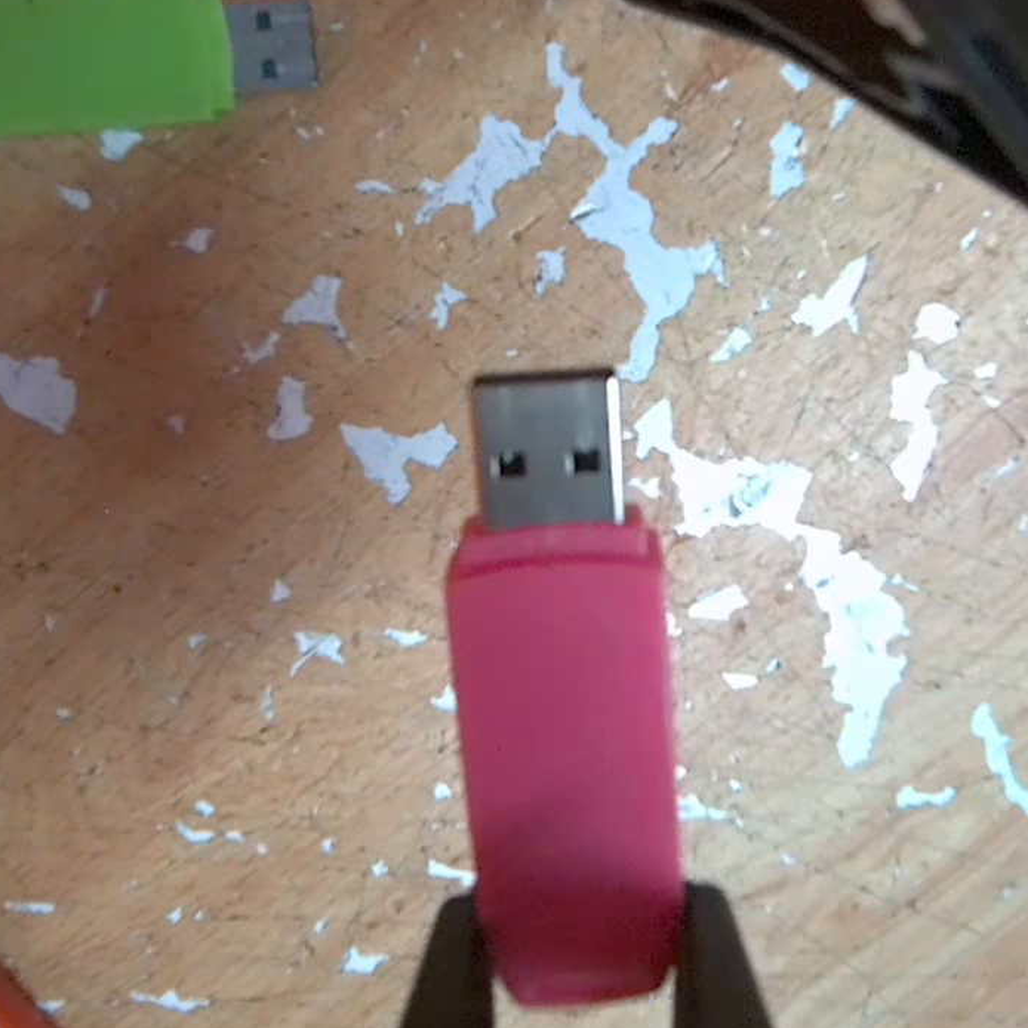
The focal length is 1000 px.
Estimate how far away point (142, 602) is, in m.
0.152
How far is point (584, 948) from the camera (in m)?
0.084
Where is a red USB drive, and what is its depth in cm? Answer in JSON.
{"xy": [563, 565], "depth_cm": 8.0}
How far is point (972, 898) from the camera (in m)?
0.181
